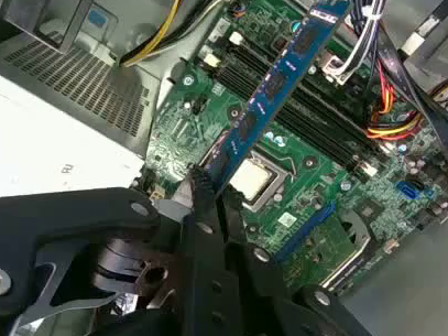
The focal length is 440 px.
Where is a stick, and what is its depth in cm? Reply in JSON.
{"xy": [276, 80], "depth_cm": 15.2}
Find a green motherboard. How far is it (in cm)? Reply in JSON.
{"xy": [342, 181], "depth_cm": 35.9}
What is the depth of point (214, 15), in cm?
30.0
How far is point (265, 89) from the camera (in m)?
0.156
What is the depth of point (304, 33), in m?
0.149
